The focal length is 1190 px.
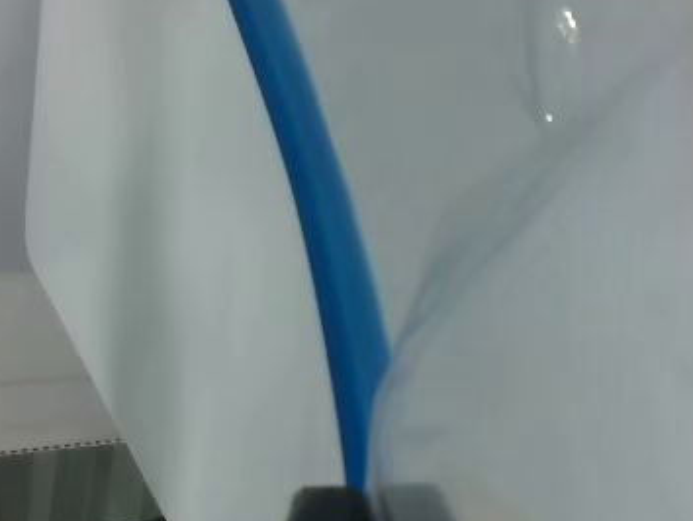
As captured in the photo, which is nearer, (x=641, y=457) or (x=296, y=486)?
(x=641, y=457)

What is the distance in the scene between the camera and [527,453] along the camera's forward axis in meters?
0.322

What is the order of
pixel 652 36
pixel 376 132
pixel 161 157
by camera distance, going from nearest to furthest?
pixel 652 36 < pixel 376 132 < pixel 161 157

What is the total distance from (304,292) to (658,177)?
0.581 feet

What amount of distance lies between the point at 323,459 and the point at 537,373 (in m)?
0.130

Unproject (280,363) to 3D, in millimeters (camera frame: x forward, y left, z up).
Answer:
(452, 25, -39)

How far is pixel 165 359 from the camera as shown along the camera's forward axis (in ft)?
1.836

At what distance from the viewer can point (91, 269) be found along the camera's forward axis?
64.5 cm

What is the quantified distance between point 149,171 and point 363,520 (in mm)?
463

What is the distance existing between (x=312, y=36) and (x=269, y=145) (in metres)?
0.050

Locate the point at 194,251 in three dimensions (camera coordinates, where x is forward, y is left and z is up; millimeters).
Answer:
(517, 66, 4)

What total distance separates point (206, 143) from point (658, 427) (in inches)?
10.35

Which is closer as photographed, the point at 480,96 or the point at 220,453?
the point at 480,96

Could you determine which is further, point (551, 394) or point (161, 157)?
point (161, 157)

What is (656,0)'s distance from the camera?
27.0cm

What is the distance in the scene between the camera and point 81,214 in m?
0.654

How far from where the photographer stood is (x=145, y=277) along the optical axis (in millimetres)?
573

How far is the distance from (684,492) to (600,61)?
104mm

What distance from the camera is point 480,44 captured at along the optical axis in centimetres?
32.8

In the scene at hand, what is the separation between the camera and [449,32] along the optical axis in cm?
33.9

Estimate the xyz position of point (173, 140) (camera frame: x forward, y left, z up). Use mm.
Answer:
(526, 77, 53)

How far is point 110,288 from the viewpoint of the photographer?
61.9cm

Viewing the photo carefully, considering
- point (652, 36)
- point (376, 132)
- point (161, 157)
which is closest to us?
point (652, 36)
